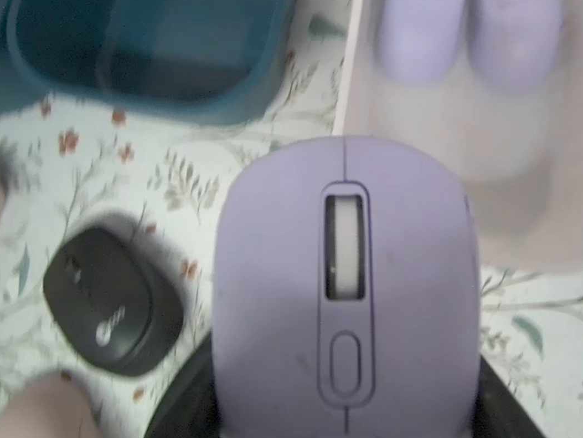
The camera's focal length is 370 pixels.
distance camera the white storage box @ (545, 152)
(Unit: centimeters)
about 26.6 cm
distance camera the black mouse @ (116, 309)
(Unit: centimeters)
about 22.2 cm
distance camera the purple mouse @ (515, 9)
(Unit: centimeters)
about 25.8 cm
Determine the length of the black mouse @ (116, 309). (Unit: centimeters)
about 9.5 cm
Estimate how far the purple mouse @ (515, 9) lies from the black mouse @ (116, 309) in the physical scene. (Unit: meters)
about 0.314 m
